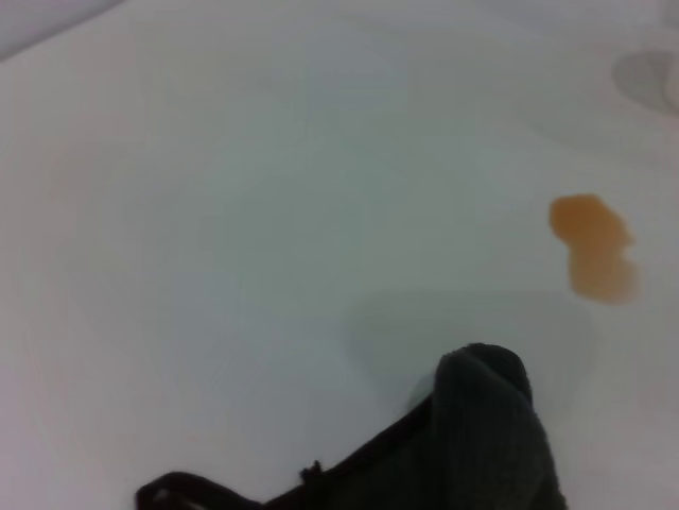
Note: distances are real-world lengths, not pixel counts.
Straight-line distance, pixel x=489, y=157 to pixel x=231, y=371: 0.181 m.
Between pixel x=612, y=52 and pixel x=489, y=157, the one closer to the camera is pixel x=489, y=157.
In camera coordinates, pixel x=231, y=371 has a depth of 0.247 m.
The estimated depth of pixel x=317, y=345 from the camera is 0.256 m.
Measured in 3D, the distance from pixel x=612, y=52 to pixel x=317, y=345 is 0.297 m.
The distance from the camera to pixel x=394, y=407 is 0.240 m.
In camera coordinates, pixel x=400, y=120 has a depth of 0.359 m.
